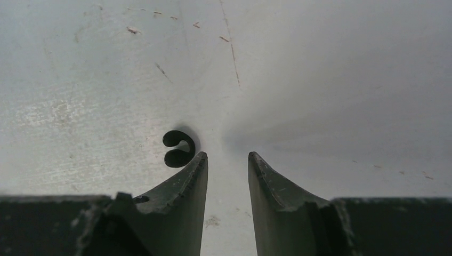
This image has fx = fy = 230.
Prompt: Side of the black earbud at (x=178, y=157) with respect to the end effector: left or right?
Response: left

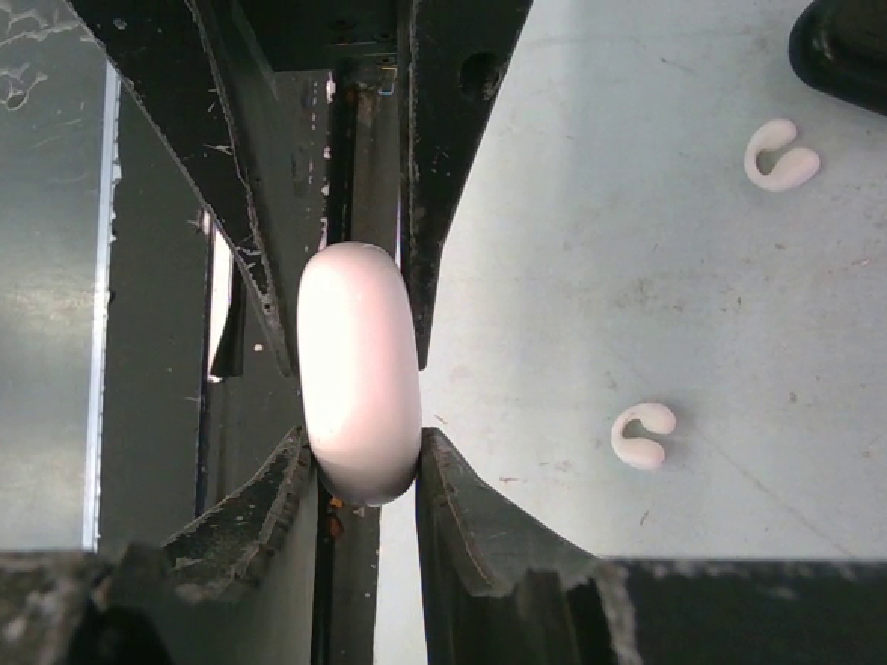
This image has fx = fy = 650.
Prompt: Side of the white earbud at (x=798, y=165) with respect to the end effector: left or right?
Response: right

